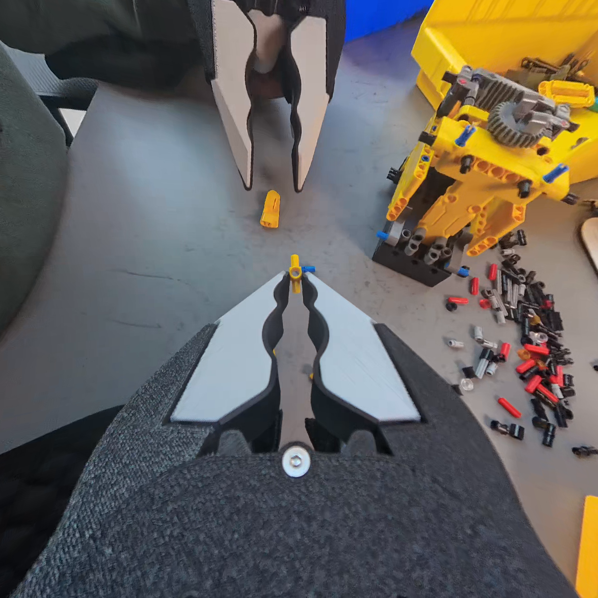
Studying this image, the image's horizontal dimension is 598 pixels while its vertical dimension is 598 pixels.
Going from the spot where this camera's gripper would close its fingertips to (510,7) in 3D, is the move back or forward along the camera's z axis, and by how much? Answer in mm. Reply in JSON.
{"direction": "forward", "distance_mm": 118}

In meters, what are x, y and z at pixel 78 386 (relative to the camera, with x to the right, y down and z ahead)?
(-0.137, 0.054, 0.156)

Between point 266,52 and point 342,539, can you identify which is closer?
point 342,539

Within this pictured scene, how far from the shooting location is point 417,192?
0.715ft

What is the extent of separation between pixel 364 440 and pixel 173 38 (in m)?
0.356

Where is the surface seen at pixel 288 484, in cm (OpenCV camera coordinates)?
(-0.2, 3.6, 4.9)

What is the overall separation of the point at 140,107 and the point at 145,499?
319mm

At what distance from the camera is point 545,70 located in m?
0.309

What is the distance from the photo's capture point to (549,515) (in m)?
0.164

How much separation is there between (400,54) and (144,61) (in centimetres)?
30.5

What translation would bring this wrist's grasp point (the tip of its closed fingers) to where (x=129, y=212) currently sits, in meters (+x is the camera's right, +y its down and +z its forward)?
(-0.136, -0.055, 0.049)

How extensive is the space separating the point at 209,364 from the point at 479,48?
457 millimetres

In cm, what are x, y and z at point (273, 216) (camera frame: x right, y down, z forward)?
(-2.1, -6.9, 21.0)

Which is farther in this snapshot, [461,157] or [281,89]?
[281,89]

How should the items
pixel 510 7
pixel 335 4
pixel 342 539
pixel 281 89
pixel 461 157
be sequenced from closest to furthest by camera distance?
pixel 342 539, pixel 461 157, pixel 335 4, pixel 281 89, pixel 510 7

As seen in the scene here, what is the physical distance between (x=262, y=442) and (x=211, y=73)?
23.3 centimetres

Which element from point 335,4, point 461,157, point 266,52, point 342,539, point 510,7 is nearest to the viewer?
point 342,539

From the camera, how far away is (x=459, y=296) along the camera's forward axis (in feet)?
0.701

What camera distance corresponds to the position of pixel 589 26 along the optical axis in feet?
1.055

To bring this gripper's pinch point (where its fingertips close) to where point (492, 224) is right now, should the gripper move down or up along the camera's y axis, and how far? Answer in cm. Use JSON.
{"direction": "up", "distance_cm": 3.6}

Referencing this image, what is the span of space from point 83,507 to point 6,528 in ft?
0.434

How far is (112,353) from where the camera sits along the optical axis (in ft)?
0.541

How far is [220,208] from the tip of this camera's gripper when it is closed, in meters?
0.110

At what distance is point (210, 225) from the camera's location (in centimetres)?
20.7

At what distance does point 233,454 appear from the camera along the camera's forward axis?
2.19 inches

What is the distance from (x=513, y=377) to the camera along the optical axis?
0.194 m
